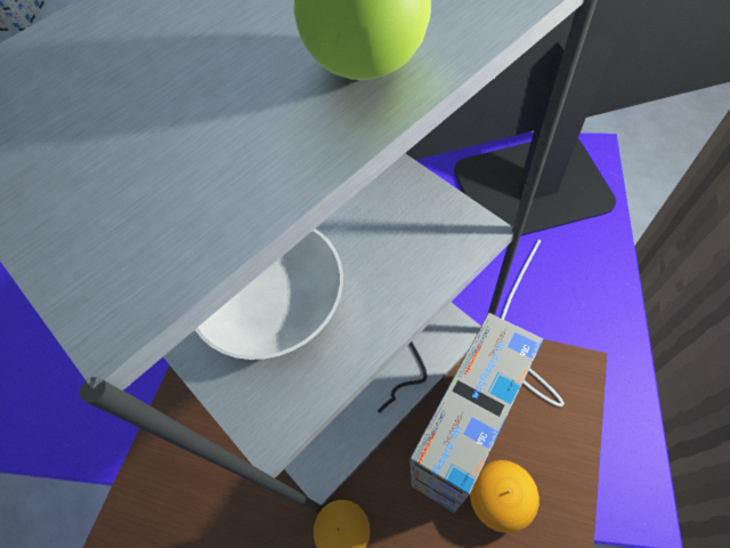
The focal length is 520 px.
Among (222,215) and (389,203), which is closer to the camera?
(222,215)

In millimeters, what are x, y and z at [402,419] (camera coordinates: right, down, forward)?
(48, 187, 664)

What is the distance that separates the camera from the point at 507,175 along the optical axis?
0.842 metres

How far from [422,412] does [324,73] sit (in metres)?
0.515

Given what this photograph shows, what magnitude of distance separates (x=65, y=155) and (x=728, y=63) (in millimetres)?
806

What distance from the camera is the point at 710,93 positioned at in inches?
66.87

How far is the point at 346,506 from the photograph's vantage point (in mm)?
586

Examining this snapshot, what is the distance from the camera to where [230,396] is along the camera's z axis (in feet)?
1.443

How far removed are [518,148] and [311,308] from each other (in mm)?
558

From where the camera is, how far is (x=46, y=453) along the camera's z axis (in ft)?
2.282

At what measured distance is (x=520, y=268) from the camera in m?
0.769

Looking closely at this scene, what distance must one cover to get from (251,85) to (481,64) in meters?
0.115

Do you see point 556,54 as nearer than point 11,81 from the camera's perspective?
No

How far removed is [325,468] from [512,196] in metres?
0.495

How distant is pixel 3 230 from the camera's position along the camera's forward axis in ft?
0.749

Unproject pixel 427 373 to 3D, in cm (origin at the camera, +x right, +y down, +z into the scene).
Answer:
(8.3, 13.3, 68.9)

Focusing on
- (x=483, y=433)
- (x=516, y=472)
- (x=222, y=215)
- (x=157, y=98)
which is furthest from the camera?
(x=516, y=472)

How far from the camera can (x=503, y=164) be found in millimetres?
853

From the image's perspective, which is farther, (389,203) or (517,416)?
(517,416)

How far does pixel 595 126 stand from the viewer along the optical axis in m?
1.672

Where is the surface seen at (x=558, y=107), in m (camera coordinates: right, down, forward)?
(0.133, -0.114, 0.355)

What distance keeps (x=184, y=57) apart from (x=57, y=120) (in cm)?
7.1

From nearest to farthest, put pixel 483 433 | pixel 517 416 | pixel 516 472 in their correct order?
1. pixel 483 433
2. pixel 516 472
3. pixel 517 416
